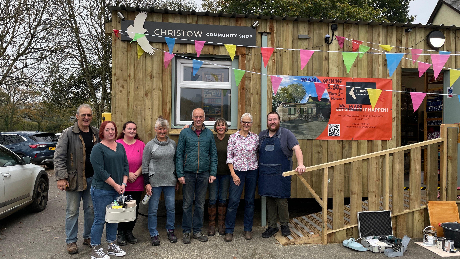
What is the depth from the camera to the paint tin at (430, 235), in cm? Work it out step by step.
Edge pixels: (429, 226), (429, 245)
Physical size across the line of sight ≈ 26.8 cm
Apparent size = 245 - 226 = 19 px
Focal length ≈ 290 px
Depth = focal length · physical size / apparent size = 290 · 26.8 / 19 = 409.1 cm
